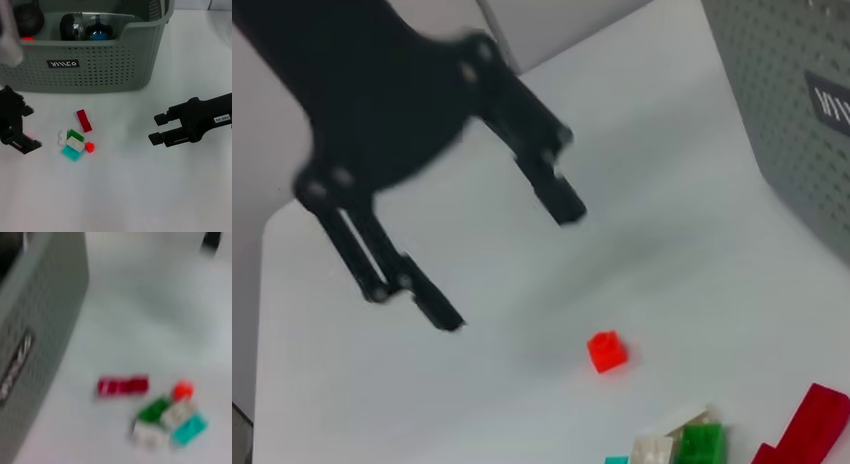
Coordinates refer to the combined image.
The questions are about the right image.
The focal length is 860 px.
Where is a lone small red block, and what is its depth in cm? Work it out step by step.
Location: (605, 351)
Endpoints: (597, 333), (615, 367)
Span in the image = sqrt((615 - 597)**2 + (367 - 333)**2) = 38 px
True span ~ 1.9 cm
Distance from the camera = focal length * true span / span in the image = 860 * 1.9 / 38 = 43.0 cm
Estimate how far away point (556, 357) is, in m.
0.44
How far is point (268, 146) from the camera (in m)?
0.70
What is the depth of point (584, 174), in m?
0.56
